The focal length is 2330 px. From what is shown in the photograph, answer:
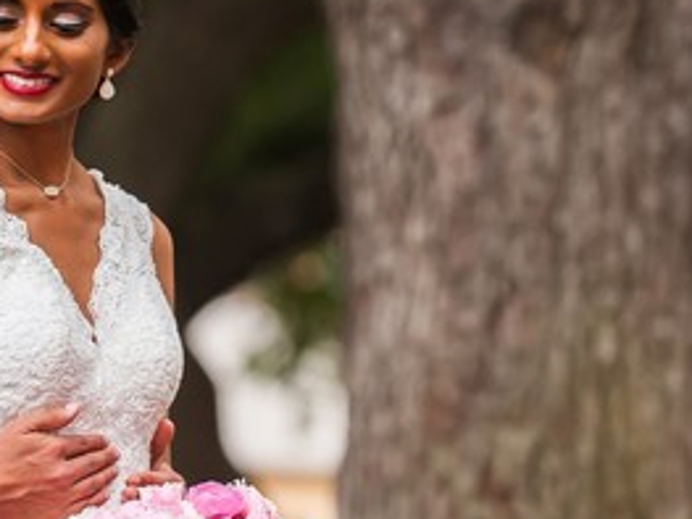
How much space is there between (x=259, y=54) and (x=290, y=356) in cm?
669

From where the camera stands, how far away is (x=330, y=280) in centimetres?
1648

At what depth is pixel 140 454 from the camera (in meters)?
3.65

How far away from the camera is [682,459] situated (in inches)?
282

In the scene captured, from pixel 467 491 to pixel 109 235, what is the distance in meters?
3.68

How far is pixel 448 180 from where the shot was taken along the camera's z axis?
7.40 metres

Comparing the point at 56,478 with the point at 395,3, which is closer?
the point at 56,478

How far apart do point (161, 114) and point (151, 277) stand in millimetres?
6702

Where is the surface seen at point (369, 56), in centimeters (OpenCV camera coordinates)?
(8, -66, 756)

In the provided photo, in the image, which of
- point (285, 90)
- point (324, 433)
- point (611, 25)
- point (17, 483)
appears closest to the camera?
point (17, 483)

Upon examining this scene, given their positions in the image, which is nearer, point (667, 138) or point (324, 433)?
point (667, 138)

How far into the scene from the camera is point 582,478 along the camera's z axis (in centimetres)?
715

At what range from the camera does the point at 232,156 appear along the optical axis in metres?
13.7

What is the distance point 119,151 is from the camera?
10.3 m

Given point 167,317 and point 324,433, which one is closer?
point 167,317

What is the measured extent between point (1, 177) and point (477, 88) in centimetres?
388

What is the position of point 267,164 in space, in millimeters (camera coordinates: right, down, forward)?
(-470, -565, 13935)

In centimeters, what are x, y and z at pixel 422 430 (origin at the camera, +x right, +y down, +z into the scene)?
(24, 53, 735)

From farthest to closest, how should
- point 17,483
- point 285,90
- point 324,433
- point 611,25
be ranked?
point 324,433 > point 285,90 > point 611,25 > point 17,483

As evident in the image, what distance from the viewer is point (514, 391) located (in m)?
7.21

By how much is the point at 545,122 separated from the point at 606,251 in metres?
0.44

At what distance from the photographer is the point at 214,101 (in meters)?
10.6

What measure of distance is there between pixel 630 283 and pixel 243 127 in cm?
683
